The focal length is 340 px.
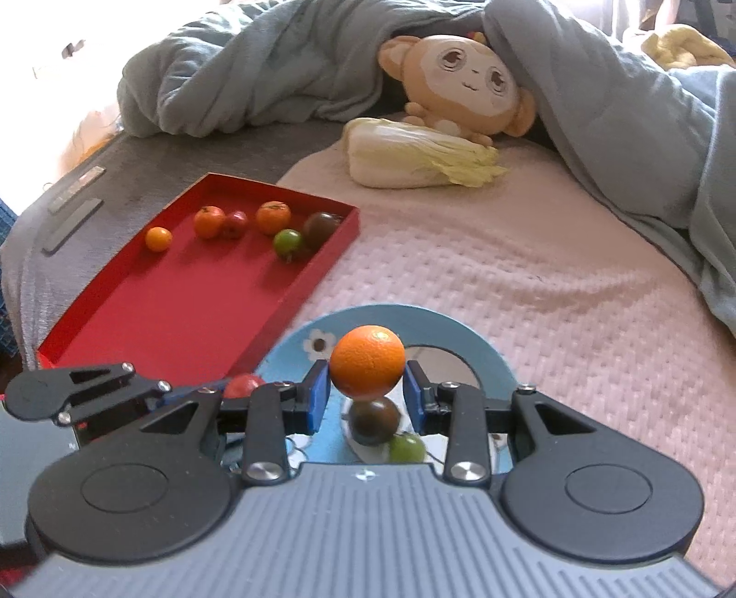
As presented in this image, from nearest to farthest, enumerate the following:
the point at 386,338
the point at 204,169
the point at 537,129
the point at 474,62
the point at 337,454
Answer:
the point at 386,338 < the point at 337,454 < the point at 474,62 < the point at 537,129 < the point at 204,169

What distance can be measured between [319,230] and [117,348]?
24.9 cm

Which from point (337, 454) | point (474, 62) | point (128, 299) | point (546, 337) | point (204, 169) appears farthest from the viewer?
point (204, 169)

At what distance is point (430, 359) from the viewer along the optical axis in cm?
26.8

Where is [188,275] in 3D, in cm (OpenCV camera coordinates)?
(-19.8, -1.5, 34.5)

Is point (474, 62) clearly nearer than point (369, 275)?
No

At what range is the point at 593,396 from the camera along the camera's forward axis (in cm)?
23.5

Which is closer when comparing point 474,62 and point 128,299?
point 128,299

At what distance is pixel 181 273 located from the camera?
349mm

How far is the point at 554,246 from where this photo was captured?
1.102 ft

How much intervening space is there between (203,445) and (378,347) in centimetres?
8.2

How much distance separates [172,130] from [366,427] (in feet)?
2.02

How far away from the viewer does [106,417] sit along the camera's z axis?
0.429 feet

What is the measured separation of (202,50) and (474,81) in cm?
47.9

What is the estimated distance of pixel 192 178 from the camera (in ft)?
1.60

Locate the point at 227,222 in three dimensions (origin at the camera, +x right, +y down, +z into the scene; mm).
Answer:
(-157, -75, 360)

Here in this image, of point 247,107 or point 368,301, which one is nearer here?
point 368,301

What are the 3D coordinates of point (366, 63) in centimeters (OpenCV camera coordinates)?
(-0.3, -35.7, 46.3)

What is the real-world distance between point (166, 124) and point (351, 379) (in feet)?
2.00

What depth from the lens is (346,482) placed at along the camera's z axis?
0.180 feet

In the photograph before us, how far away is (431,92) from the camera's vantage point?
15.93 inches

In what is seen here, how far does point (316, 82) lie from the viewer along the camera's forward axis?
527 mm

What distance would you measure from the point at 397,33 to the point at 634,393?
55.8 cm
